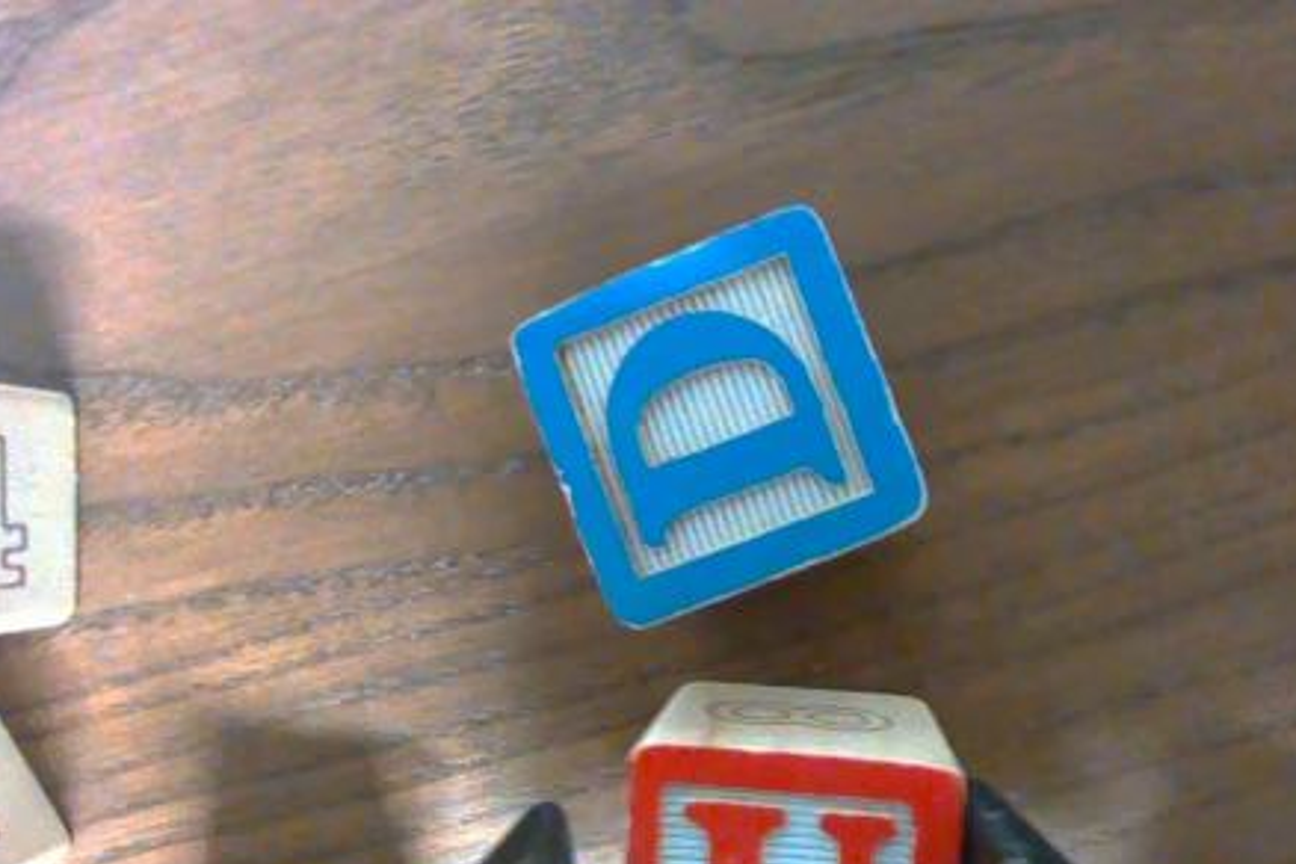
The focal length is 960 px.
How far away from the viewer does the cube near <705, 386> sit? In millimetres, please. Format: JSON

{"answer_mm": 86}

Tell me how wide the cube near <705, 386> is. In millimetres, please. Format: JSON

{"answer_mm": 30}

